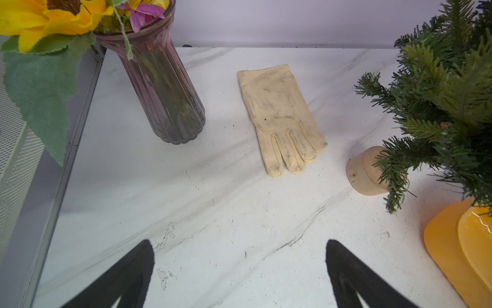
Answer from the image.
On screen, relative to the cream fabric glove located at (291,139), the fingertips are lower.
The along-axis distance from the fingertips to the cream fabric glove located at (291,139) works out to 265 millimetres.
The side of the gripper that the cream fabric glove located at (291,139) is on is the right.
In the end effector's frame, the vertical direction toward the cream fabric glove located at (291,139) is down.
